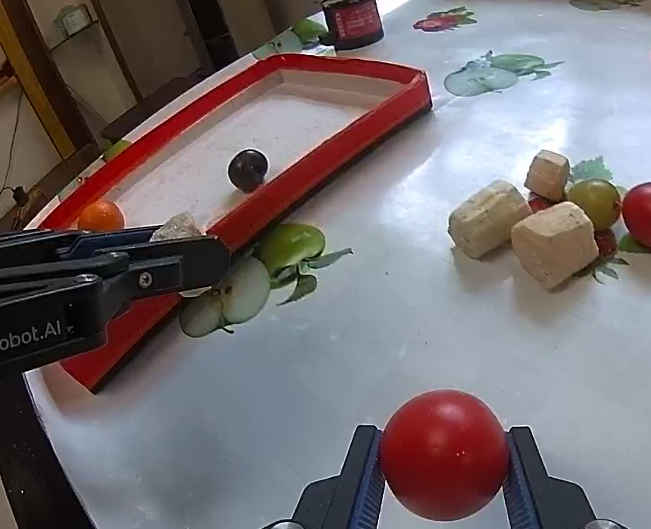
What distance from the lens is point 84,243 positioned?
0.593 feet

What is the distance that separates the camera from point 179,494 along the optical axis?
18.9cm

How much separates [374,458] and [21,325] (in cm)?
9.0

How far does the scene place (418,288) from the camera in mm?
224

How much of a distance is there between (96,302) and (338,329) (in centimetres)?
12.4

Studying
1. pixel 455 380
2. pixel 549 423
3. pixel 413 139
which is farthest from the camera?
pixel 413 139

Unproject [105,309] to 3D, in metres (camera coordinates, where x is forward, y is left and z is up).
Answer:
(0.131, 0.064, -0.011)

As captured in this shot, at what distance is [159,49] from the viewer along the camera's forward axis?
2066 mm

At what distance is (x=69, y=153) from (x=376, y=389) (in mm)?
2221

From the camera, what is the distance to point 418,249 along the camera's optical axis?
243 millimetres

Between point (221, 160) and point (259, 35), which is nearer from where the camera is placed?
point (221, 160)

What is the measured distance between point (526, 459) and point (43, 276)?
129mm

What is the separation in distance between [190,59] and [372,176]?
2.181 m

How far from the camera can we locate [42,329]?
0.106 meters

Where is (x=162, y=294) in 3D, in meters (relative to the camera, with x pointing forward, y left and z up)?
(0.169, 0.059, -0.009)

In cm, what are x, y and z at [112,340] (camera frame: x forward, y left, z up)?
(24.1, 11.4, -3.6)

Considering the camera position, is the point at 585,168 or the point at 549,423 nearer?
the point at 549,423

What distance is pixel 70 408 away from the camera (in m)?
0.249

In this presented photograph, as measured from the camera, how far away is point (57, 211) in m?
0.379

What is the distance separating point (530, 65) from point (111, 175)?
0.367 meters

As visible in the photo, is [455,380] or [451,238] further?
[451,238]

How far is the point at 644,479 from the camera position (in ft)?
0.421

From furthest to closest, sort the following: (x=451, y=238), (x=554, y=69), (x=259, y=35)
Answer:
(x=259, y=35) > (x=554, y=69) > (x=451, y=238)
